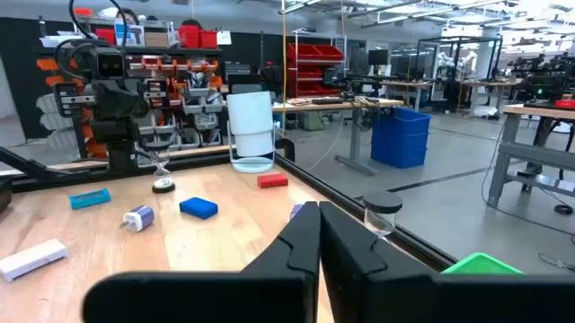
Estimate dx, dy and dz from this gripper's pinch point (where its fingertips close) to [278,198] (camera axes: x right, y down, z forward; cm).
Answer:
(-3.1, 5.3, 46.5)

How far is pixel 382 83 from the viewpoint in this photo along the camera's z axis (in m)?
5.03

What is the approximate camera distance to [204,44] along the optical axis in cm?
212.6

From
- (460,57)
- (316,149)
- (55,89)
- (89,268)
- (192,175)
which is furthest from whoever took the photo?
(460,57)

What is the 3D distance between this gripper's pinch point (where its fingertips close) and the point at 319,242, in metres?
0.04

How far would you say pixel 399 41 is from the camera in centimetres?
533.7

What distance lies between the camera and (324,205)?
10.0cm

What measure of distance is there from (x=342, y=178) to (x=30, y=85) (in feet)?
12.38

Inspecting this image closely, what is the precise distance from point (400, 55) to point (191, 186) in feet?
18.59

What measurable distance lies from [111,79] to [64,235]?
28.2 centimetres

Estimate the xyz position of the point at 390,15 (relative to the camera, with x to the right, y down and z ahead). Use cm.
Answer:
(184.3, -267.4, 525.5)

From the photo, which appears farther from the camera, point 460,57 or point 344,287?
point 460,57

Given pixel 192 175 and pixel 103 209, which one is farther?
pixel 192 175

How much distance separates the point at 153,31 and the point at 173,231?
208.4 cm

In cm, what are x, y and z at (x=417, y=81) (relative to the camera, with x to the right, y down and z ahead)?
(238.1, -150.9, 537.3)

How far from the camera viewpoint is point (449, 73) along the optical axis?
531.4 centimetres

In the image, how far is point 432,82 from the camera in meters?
5.27

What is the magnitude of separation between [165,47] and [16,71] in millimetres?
2585

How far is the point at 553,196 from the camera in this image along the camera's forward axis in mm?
2493

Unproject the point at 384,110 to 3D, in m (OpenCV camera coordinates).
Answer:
(1.043, -0.562, 3.158)

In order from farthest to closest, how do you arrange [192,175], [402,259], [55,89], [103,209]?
[192,175] → [103,209] → [55,89] → [402,259]

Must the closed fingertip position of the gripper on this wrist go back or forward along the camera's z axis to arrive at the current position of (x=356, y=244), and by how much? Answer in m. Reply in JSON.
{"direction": "back", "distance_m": 0.039}

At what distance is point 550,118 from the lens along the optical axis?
7.551 feet

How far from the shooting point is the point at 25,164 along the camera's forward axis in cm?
59.3

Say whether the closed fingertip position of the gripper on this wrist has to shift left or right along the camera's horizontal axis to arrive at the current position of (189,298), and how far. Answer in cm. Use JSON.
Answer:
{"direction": "left", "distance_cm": 2.3}

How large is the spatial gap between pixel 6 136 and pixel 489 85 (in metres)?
7.23

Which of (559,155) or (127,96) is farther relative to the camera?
(559,155)
